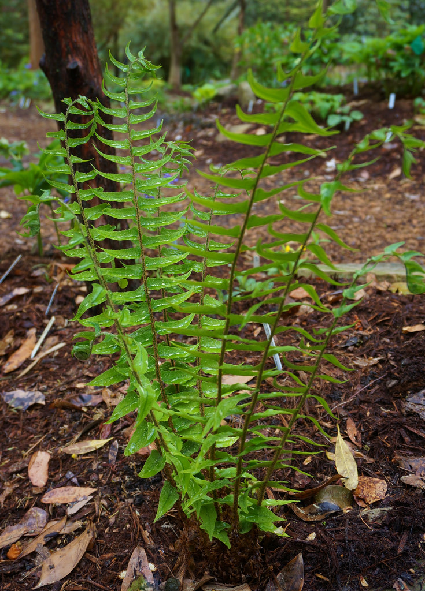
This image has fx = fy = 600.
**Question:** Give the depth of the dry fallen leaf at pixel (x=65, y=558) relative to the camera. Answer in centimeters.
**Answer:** Close to 69.6 cm.

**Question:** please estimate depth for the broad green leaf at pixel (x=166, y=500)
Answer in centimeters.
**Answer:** Its depth is about 63.9 cm.

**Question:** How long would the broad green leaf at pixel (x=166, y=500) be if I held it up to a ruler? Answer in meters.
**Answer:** It comes to about 0.044 m.

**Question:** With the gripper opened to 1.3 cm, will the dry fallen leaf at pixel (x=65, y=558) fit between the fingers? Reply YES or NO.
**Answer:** NO

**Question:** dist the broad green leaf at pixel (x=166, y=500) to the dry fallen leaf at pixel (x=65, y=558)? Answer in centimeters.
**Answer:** Looks like 16.0 cm.

